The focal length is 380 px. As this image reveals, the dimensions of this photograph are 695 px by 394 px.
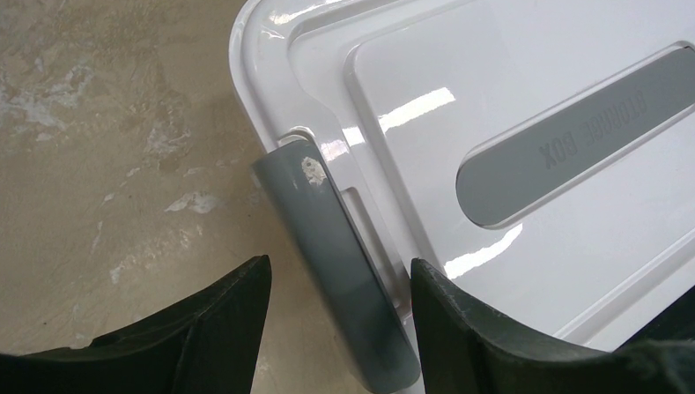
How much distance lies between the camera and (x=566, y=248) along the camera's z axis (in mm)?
170

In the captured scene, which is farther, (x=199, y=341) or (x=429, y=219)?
(x=429, y=219)

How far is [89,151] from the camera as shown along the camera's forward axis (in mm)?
254

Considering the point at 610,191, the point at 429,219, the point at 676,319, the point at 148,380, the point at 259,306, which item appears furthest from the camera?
the point at 676,319

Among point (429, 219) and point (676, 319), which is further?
point (676, 319)

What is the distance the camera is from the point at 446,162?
153 mm

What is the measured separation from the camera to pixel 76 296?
9.88 inches

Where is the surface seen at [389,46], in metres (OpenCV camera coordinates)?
(0.016, -0.058, 0.147)

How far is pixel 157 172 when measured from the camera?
265 millimetres

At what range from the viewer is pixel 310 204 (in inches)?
5.07

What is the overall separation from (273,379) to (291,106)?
231mm

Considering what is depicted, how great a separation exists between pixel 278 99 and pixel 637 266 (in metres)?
0.19

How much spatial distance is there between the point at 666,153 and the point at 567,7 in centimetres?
9.1

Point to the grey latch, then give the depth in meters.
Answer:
(332, 271), 0.132 meters

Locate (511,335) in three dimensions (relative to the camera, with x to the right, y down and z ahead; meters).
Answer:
(0.032, 0.027, 0.073)

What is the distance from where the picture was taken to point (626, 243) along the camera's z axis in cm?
18.0

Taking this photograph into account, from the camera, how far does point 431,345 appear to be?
4.17 inches

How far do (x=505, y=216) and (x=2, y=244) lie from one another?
0.29 metres
